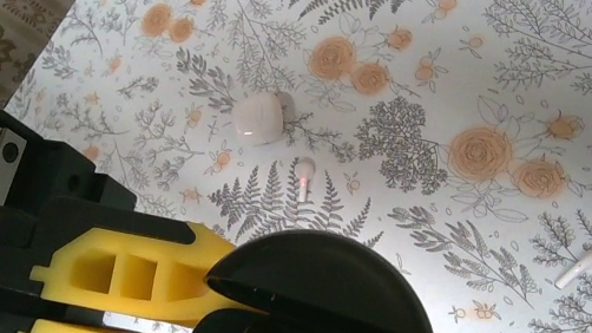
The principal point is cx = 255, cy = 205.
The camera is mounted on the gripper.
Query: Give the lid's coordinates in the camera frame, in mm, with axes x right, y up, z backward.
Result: (12, -14, -86)
